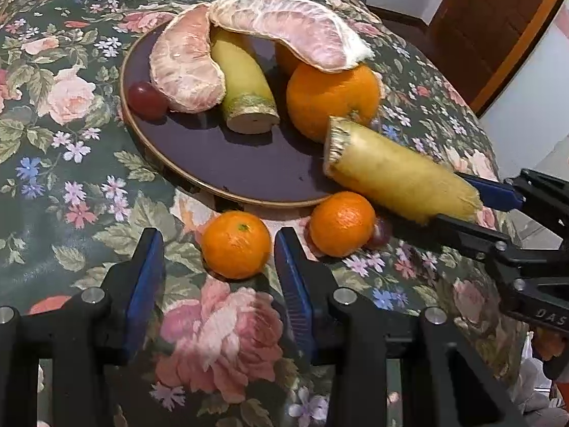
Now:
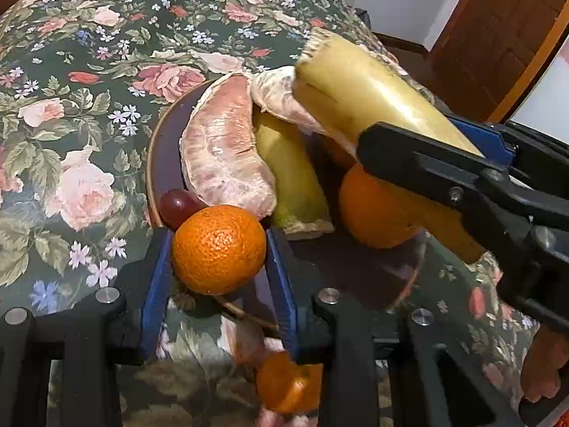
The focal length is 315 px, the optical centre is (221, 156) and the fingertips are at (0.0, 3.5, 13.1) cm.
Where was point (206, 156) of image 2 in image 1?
[168, 60]
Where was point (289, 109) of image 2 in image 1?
[238, 22]
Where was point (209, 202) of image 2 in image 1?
[167, 92]
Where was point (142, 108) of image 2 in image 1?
[123, 39]
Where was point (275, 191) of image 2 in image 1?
[224, 84]
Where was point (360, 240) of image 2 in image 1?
[307, 133]
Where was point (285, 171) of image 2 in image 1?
[234, 71]
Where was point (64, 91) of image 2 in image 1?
[59, 32]
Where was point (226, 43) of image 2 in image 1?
out of view
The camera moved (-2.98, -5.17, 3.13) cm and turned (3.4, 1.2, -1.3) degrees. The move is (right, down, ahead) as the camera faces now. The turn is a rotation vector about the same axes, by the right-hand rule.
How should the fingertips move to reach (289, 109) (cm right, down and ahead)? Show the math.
In image 1: (238, 22)
Lens distortion: too large to triangulate
Depth by eye ≈ 17.2 cm
Right of the camera ≈ 3.8 cm
Down from the camera ≈ -2.7 cm
Offset = (right, down, depth) − fingertips = (3.8, -2.7, 17.2) − (0.0, 3.5, 13.1) = (3.8, -6.2, 4.1) cm
Between the fingers? no
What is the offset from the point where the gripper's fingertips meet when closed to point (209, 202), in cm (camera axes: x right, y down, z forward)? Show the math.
In image 1: (167, 92)
Lens distortion: small
Corrected for the turn = (167, 92) rotated by (-3.4, -1.2, 1.3) degrees = (162, 110)
Shift in y = 110 − 202 = -92 px
Pixels from centre = 110 − 156 = -46 px
Depth = (focal length × move down − pixels from centre × move ahead) ÷ shift = (315 × (-5.17) − (-46) × 3.13) ÷ (-92) = (-1628.55 − (-143.98)) ÷ (-92) = -1484.57 ÷ (-92) = 16.1 cm
Right of the camera = (x − centre x) × depth ÷ focal length = (209 − 221) × 16.1 ÷ 315 = -0.6 cm
Down from the camera = (y − centre y) × depth ÷ focal length = (202 − 156) × 16.1 ÷ 315 = 2.4 cm
Offset = (right, down, depth) − fingertips = (-0.6, 2.4, 16.1) − (0.0, 3.5, 13.1) = (-0.6, -1.1, 3.0) cm
Between the fingers? no
